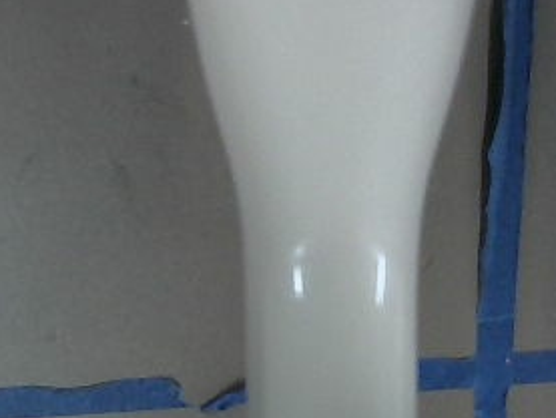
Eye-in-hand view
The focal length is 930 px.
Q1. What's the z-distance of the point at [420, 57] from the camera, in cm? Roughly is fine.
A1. 12 cm

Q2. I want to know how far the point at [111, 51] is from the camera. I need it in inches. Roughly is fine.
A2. 9 in

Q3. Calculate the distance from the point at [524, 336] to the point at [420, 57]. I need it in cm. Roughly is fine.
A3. 15 cm

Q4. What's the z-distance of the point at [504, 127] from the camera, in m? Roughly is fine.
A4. 0.23 m

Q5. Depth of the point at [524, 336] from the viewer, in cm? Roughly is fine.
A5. 25 cm

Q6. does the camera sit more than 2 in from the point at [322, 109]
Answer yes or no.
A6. Yes

